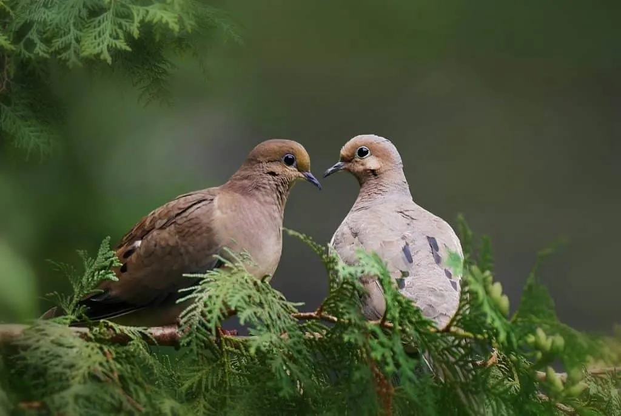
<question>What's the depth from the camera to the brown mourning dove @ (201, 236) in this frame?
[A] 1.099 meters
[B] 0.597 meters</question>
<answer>B</answer>
